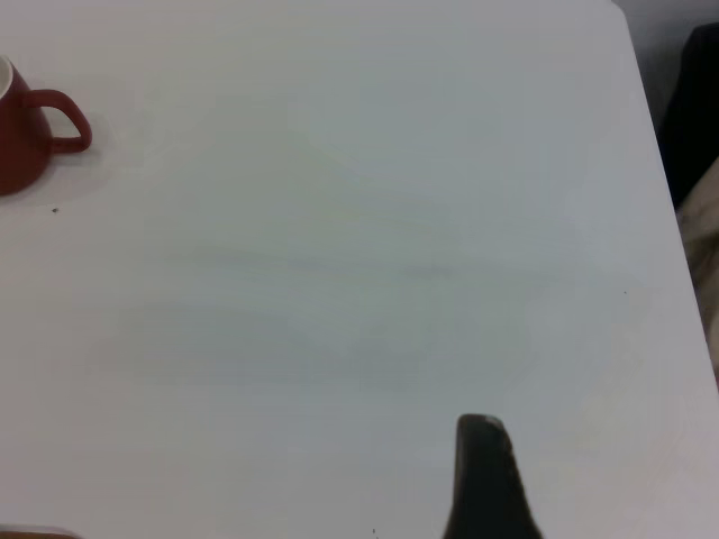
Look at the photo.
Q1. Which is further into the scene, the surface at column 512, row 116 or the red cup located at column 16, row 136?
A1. The surface at column 512, row 116 is further away.

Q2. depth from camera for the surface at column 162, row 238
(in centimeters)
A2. Close to 50.4 cm.

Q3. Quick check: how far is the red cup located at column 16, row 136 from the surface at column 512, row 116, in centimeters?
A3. Roughly 38.8 cm.

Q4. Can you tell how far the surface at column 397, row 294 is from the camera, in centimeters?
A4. Depth: 49.3 cm.

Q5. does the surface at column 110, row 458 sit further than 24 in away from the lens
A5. no

